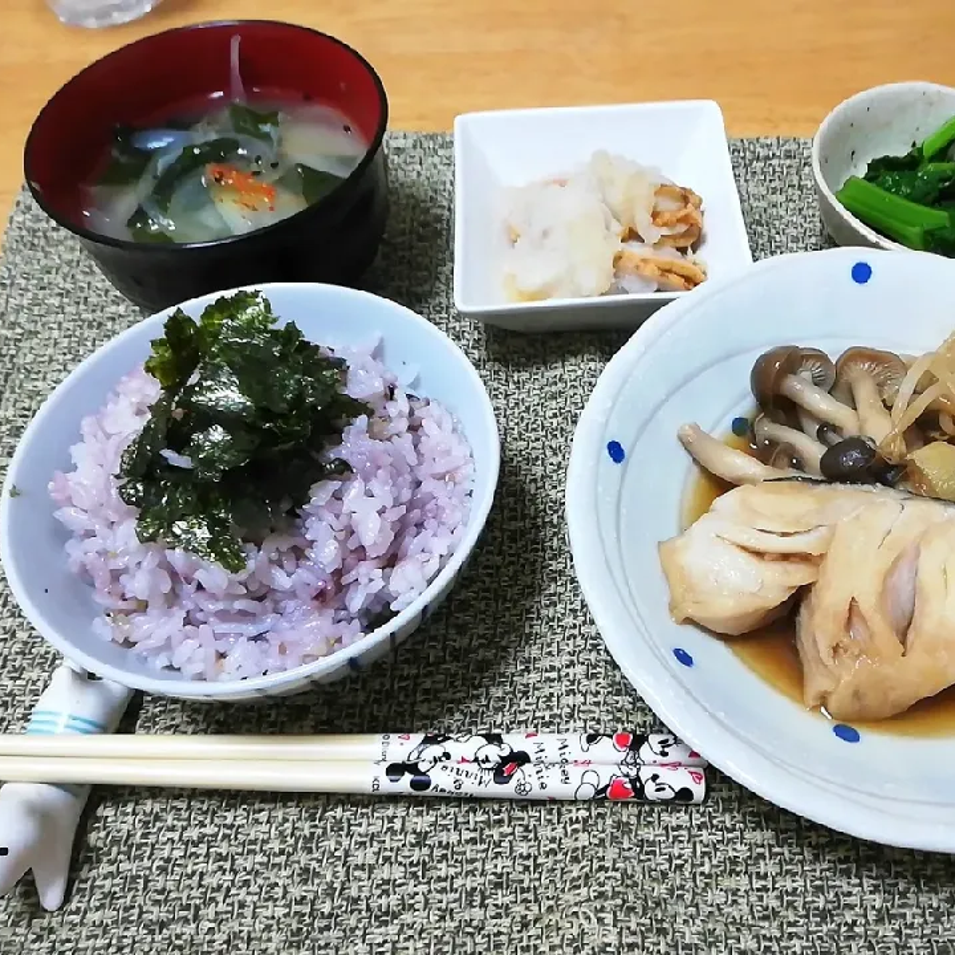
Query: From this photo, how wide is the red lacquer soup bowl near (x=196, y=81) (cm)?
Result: approximately 11.2 cm
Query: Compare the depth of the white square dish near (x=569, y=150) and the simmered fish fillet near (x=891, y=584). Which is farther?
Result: the white square dish
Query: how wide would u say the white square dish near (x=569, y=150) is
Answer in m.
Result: approximately 0.100 m
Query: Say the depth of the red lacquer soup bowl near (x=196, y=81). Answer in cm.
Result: approximately 37.7 cm
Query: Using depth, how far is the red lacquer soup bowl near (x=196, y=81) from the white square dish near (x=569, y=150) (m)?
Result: approximately 0.128 m
